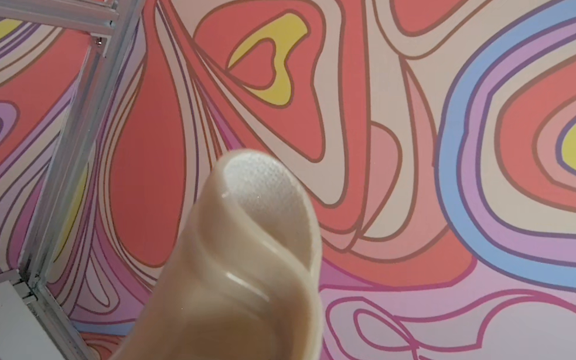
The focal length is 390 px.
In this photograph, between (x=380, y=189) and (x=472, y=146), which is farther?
(x=380, y=189)

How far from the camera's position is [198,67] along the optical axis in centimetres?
47.8

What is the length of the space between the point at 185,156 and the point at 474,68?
13.70 inches

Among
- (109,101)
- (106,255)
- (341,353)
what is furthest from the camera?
(106,255)

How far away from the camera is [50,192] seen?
2.058 ft

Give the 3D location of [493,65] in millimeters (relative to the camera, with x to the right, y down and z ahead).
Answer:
(172, -90, 323)

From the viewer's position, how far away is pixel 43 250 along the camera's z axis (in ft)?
2.215

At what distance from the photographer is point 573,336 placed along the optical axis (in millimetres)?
330

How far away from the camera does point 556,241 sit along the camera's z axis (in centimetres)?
32.4

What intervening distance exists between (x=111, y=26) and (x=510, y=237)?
512 millimetres

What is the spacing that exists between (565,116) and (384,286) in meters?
0.216

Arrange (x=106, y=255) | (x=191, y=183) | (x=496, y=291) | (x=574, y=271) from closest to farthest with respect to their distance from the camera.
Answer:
(x=574, y=271) < (x=496, y=291) < (x=191, y=183) < (x=106, y=255)

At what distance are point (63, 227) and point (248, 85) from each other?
426 mm

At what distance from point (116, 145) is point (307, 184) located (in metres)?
0.311

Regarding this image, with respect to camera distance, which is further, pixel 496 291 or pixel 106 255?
pixel 106 255

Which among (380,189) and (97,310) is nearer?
(380,189)

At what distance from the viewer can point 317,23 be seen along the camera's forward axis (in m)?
0.394

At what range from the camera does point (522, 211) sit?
332 mm

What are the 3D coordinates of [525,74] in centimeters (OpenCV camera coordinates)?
(19.3, -8.0, 31.3)

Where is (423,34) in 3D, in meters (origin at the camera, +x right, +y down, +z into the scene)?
(0.121, -0.122, 0.346)

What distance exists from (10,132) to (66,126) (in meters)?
0.073

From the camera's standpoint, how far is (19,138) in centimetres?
53.7

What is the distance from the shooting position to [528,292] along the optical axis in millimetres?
340
